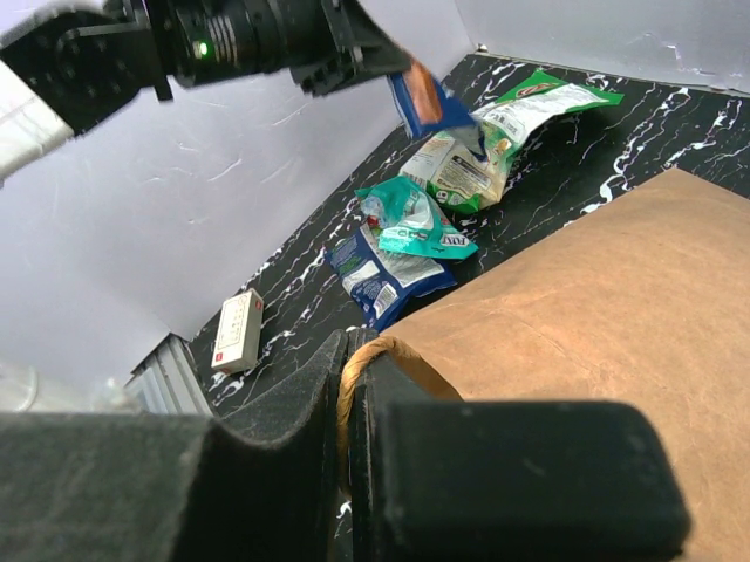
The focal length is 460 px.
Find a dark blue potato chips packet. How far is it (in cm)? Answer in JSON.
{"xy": [381, 280], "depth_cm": 57.2}
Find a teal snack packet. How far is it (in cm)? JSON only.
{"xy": [413, 225], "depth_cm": 52.6}
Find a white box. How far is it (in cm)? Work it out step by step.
Pixel: (238, 338)
Edges: (233, 372), (244, 293)
Span in pixels = √((244 − 233)² + (372 − 293)²) = 80 px
True span ≈ 11.8 cm
Depth = focal length × true span / span in pixels = 460 × 11.8 / 80 = 67.8 cm
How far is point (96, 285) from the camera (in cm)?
67.6
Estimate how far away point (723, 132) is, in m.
0.494
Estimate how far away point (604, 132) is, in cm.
57.3
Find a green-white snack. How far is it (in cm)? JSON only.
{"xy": [464, 184], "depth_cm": 59.1}
